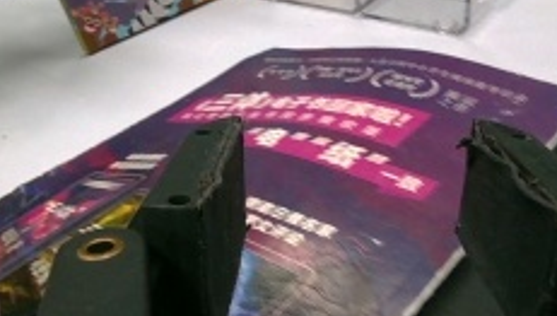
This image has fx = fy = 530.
Between the purple magazine at (309, 167) and the point at (485, 59), which is at greater depth? Answer in JSON. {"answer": "point at (485, 59)"}
Between the point at (278, 107) and the point at (264, 300), what's closest to the camera? Answer in JSON. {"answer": "point at (264, 300)"}
If you measured straight from the purple magazine at (309, 167) to the point at (485, 59) with a ruler, what would you get, in cm? Answer in JSON. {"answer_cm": 17.0}
What's the depth of the point at (519, 20) in this frame, in cm? Answer in JSON. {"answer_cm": 32.2}
What's the camera depth reading for the point at (169, 252), in cm? Answer in JSON. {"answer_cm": 7.7}
